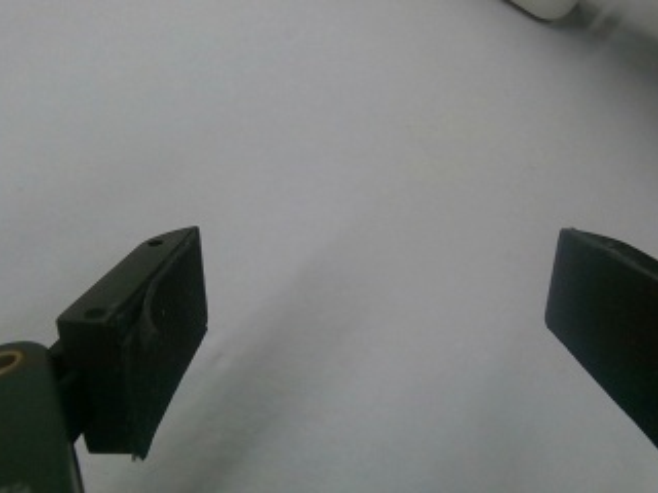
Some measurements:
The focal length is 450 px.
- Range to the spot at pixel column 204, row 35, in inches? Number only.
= 8.9
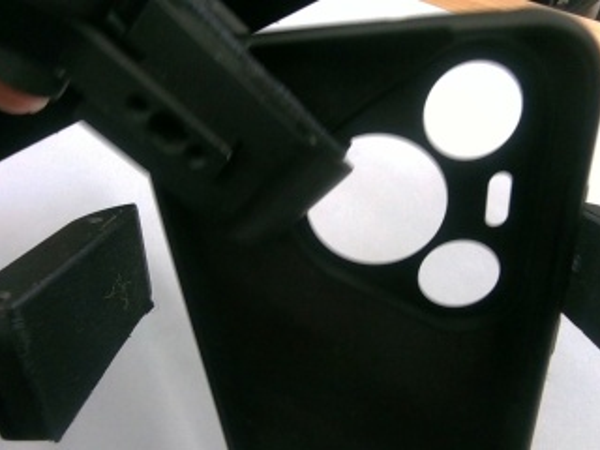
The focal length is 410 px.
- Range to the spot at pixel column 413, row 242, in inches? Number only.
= 9.8
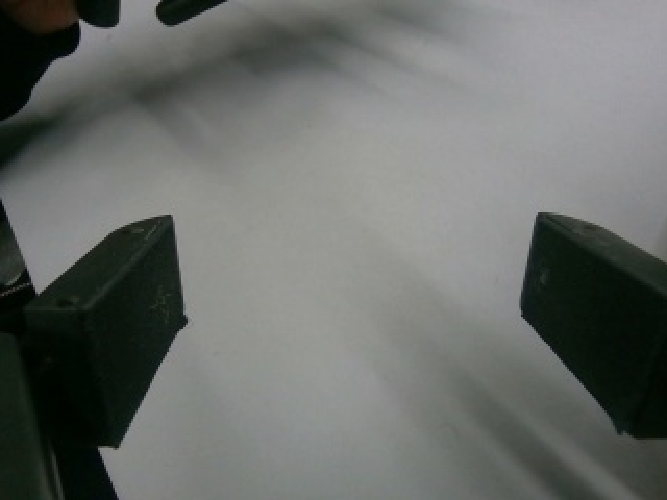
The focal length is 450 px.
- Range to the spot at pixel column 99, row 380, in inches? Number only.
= 2.6
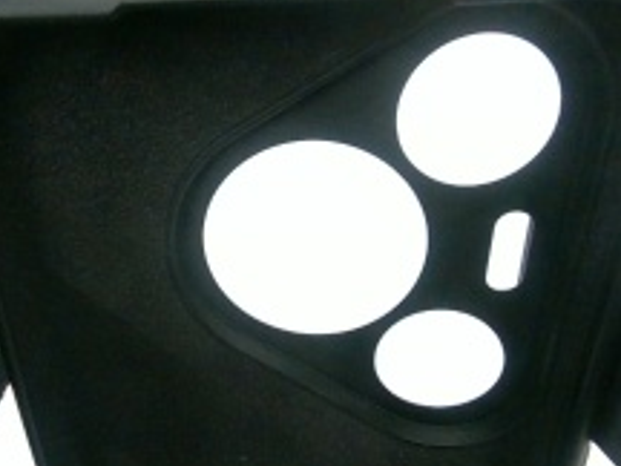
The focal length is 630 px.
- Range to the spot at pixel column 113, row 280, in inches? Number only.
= 3.1
